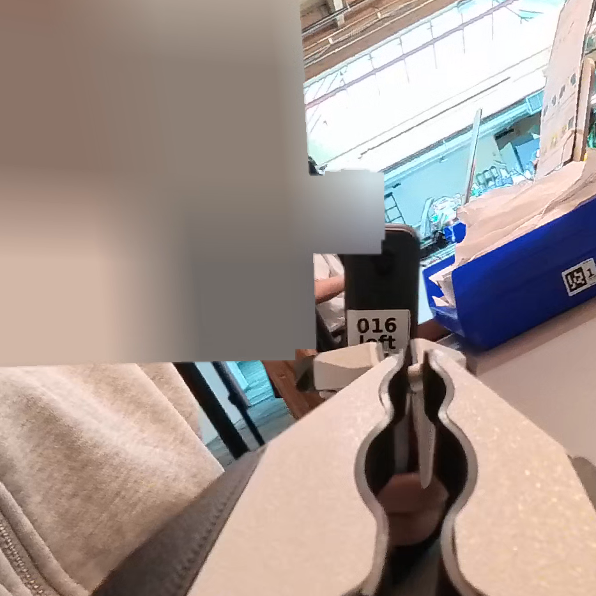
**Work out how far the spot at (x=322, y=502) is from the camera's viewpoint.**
3.2 inches

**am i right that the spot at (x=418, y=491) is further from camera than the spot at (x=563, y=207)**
No

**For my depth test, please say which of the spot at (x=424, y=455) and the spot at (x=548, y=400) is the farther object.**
The spot at (x=548, y=400)

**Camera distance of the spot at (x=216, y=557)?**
2.9 inches

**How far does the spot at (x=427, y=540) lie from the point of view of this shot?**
10.2 inches

